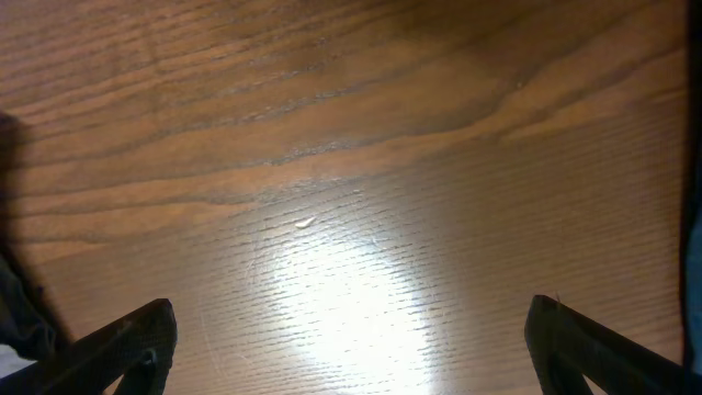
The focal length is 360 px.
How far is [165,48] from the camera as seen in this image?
19.1cm

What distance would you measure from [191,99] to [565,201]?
8.67 inches

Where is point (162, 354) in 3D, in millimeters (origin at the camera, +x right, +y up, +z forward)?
(-47, -40, 89)

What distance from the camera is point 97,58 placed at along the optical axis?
0.636 ft

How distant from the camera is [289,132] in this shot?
20.0 cm

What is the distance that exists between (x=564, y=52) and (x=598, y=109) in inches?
1.44

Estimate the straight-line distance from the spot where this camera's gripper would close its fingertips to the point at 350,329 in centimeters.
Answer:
14.6

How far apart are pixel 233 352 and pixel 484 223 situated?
0.605 ft

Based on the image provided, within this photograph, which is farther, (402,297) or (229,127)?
(402,297)

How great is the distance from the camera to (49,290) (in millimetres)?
233

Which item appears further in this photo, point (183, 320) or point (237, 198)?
point (183, 320)

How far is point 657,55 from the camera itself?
0.182 metres

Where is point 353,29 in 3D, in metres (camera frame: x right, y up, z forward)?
(0.003, 0.087, 0.185)

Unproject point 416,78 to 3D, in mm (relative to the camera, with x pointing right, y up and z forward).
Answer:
(37, 63, 190)

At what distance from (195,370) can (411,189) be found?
19.3 centimetres

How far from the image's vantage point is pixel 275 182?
20.8cm

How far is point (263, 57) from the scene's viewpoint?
190 millimetres

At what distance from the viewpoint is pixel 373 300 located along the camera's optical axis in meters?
0.225

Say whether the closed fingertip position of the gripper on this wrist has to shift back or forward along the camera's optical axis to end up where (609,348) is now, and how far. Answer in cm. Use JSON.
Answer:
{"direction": "back", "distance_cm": 2.8}

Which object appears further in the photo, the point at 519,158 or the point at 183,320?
the point at 183,320

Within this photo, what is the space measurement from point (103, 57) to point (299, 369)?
0.224 meters

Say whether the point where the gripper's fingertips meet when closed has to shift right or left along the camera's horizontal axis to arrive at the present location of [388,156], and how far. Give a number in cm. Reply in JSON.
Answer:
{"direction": "right", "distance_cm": 2.3}

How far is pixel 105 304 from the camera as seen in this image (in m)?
0.234

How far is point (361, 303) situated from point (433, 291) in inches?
1.81

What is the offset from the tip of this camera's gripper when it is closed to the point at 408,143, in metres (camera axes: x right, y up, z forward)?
(0.034, 0.064, 0.104)
